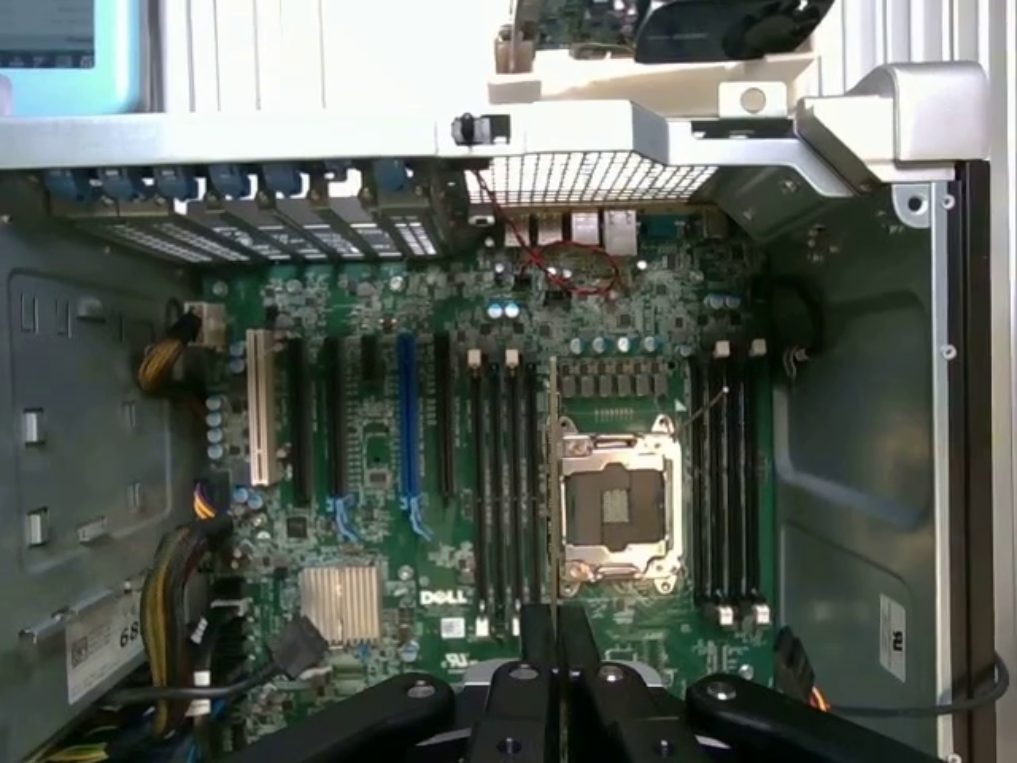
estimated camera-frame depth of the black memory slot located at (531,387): 35.6 centimetres
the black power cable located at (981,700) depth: 20.3 centimetres
